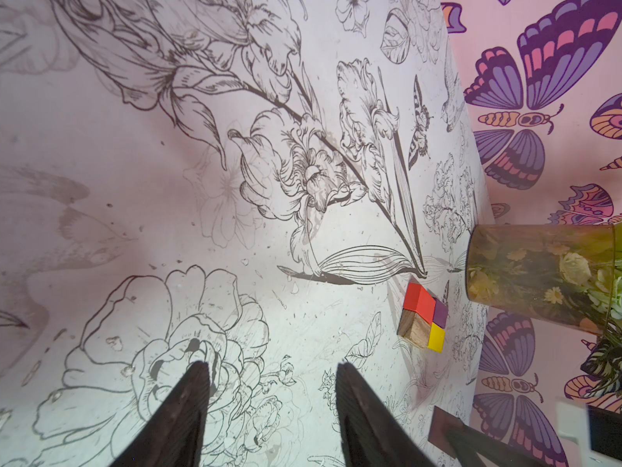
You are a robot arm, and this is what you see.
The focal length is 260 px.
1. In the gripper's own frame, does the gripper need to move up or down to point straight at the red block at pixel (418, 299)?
Down
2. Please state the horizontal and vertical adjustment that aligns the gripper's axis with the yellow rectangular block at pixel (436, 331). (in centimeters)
21.6cm to the right and 18.4cm down
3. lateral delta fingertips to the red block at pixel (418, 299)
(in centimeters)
16.5cm to the right
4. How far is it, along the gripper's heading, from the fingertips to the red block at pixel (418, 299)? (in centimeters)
17.2cm
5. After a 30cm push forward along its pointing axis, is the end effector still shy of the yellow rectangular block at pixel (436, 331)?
Nope
